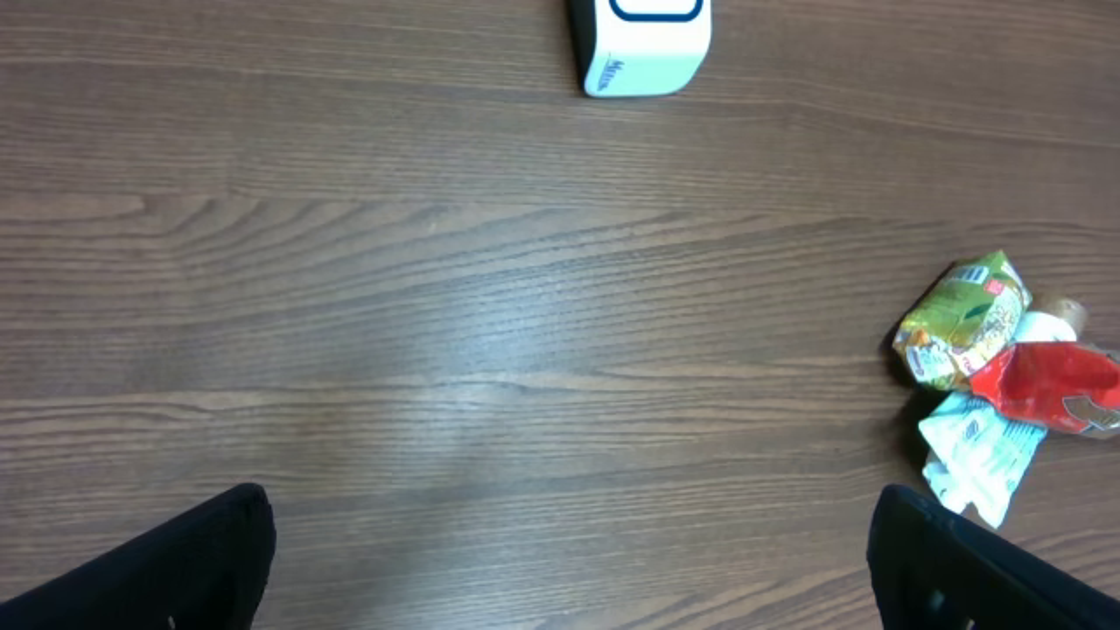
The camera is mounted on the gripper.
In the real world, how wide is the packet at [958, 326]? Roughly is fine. 3 inches
